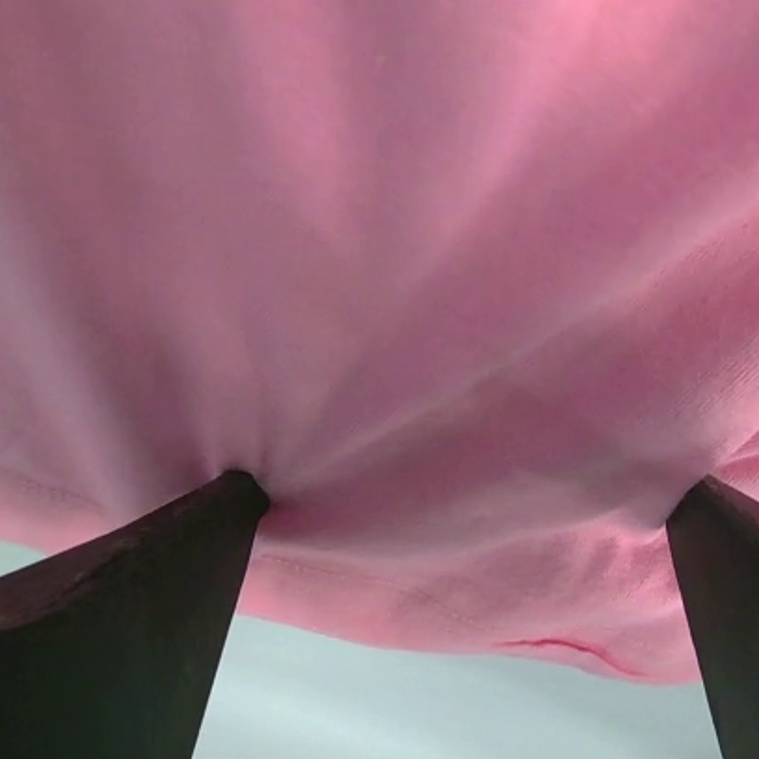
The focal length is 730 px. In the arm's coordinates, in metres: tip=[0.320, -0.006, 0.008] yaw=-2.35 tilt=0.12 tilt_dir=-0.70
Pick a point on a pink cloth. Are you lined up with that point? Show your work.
Pink cloth: at (452, 227)
Where the gripper would land: (449, 481)
Gap right in the image ~ 0.001 m
Gap up in the image ~ 0.053 m
Image right, in the arm's axes = (cos(yaw), sin(yaw)) = (cos(-2.35), sin(-2.35)) = (-0.703, -0.711)
Image up, in the arm's axes = (-sin(yaw), cos(yaw)) = (0.711, -0.703)
Move = gap right * image right + gap up * image up = 0.001 * (-0.703, -0.711) + 0.053 * (0.711, -0.703) = (0.037, -0.038) m
Target = tip + move = (0.320, -0.006) + (0.037, -0.038) = (0.357, -0.044) m
Distance to move = sqrt(0.037**2 + (-0.038)**2) = 0.053 m
Lined up (within 0.02 m)? 0.053 >= 0.02, so no
